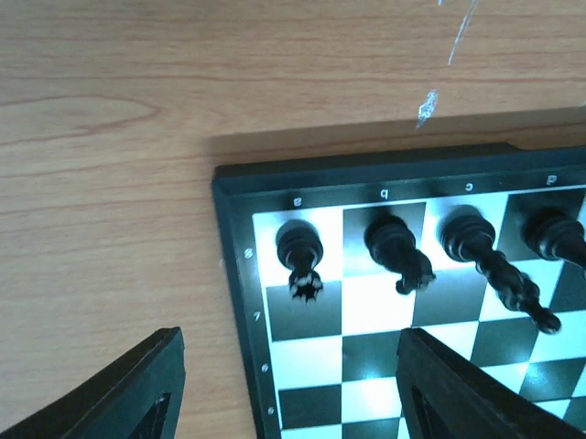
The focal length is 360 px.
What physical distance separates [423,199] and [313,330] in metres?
0.073

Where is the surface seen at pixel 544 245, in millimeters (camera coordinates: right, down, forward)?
(99, 9, 137)

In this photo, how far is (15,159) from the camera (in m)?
0.131

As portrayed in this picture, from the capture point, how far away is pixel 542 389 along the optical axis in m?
0.188

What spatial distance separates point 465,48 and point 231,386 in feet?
0.626

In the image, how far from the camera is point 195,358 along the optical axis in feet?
0.600

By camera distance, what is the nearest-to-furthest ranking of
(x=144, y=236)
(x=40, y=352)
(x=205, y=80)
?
(x=205, y=80), (x=144, y=236), (x=40, y=352)

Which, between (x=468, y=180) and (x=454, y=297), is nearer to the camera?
(x=468, y=180)

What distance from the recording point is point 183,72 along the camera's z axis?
0.122 m

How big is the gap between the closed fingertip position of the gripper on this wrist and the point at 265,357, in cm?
7.5

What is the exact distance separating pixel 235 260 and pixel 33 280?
9.3 cm

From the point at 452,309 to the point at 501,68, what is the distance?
0.326 ft

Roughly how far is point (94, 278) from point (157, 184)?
5.5 cm

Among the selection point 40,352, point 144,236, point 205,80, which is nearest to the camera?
point 205,80

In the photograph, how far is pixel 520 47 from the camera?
0.412 ft

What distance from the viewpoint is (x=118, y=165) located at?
0.442 ft

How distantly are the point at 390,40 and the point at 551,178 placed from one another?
7.8 centimetres

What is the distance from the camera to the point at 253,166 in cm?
13.2

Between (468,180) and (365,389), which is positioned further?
(365,389)

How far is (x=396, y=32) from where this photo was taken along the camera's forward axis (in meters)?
0.121

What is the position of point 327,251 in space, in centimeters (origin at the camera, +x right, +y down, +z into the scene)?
(1.5, 1.2, 13.9)

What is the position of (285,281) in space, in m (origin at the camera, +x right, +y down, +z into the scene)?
(-0.002, 0.024, 0.144)

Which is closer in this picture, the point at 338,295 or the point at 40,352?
the point at 338,295

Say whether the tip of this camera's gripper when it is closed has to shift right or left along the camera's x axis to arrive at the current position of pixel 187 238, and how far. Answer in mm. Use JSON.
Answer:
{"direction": "left", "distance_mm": 44}

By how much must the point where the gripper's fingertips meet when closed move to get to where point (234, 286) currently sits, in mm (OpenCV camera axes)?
(-23, -8, 50)

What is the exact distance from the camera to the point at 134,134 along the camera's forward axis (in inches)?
5.12

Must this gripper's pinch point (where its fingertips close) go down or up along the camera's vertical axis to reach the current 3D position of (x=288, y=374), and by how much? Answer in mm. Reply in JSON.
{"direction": "down", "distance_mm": 38}
